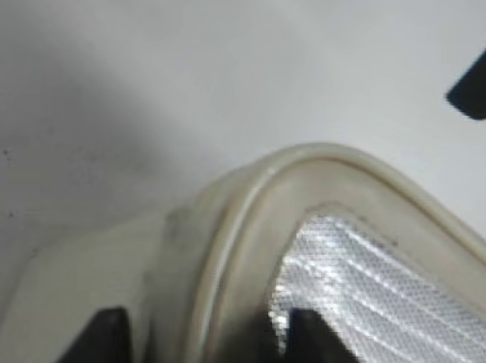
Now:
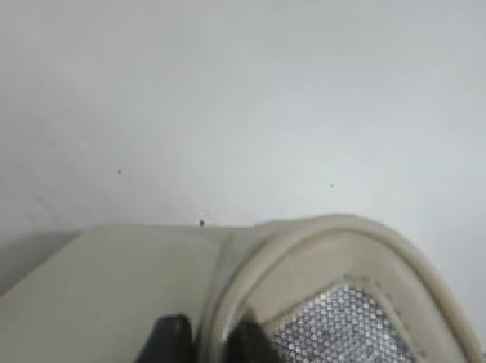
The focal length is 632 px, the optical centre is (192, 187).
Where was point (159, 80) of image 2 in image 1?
[256, 116]
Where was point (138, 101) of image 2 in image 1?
[238, 136]
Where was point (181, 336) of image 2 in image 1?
on the gripper
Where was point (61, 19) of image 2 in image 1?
[168, 61]
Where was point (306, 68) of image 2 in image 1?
[393, 103]
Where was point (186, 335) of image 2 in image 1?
on the gripper
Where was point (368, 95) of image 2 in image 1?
[453, 129]
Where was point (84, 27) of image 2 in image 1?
[188, 67]
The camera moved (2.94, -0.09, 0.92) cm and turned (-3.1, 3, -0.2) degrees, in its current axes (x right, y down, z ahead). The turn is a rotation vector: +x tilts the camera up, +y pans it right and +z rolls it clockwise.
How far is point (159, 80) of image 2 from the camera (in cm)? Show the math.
In image 1: (256, 116)
Lens distortion: small
Without the rotation = (256, 116) rotated by (3.1, -3, 0.2) degrees = (223, 82)
Disparity in x = 223 − 159 = 64 px
Pixels from centre = 223 − 192 = 31 px
Depth = (focal length × move right − pixels from centre × move ahead) / disparity = (632 × 2.94 − 31 × 0.92) / 64 = (1858.08 − 28.52) / 64 = 1829.56 / 64 = 28.6 cm
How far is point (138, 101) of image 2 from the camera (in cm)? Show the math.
In image 1: (238, 136)
Lens distortion: small
Without the rotation = (238, 136) rotated by (3.1, -3, 0.2) degrees = (205, 102)
Disparity in x = 205 − 138 = 67 px
Pixels from centre = 205 − 192 = 13 px
Depth = (focal length × move right − pixels from centre × move ahead) / disparity = (632 × 2.94 − 13 × 0.92) / 67 = (1858.08 − 11.96) / 67 = 1846.12 / 67 = 27.6 cm
